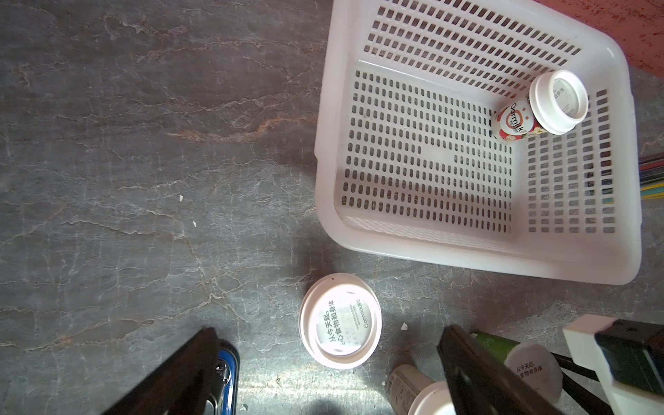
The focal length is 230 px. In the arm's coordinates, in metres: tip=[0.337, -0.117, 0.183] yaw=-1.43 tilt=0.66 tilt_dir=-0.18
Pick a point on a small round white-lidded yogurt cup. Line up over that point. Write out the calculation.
Small round white-lidded yogurt cup: at (340, 310)
Going straight down, the gripper lands at: (293, 278)
Offset right in the image ≈ 0.036 m
Offset up in the image ≈ -0.018 m
Image right, in the arm's axes = (cos(yaw), sin(yaw)) = (cos(-1.43), sin(-1.43)) = (0.140, -0.990)
Image up, in the arm's axes = (-sin(yaw), cos(yaw)) = (0.990, 0.140)
Move = offset right · image right + offset up · image up = 0.036 · (0.140, -0.990) + (-0.018) · (0.990, 0.140) = (-0.013, -0.038) m
New position = tip + move = (0.337, -0.117) + (-0.013, -0.038) = (0.324, -0.155) m
Distance to move = √((-0.013)² + (-0.038)²) = 0.040 m
Lined up already (within 0.02 m)? 0.040 ≥ 0.02, so no
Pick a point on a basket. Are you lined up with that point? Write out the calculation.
Basket: at (427, 192)
Going straight down, the gripper lands at: (293, 278)
Offset right in the image ≈ 0.172 m
Offset up in the image ≈ 0.098 m
Image right, in the arm's axes = (cos(yaw), sin(yaw)) = (cos(-1.43), sin(-1.43)) = (0.140, -0.990)
Image up, in the arm's axes = (-sin(yaw), cos(yaw)) = (0.990, 0.140)
Move = offset right · image right + offset up · image up = 0.172 · (0.140, -0.990) + 0.098 · (0.990, 0.140) = (0.121, -0.157) m
New position = tip + move = (0.337, -0.117) + (0.121, -0.157) = (0.458, -0.274) m
Distance to move = √(0.121² + (-0.157)²) = 0.198 m
Lined up (within 0.02 m)? 0.198 ≥ 0.02, so no
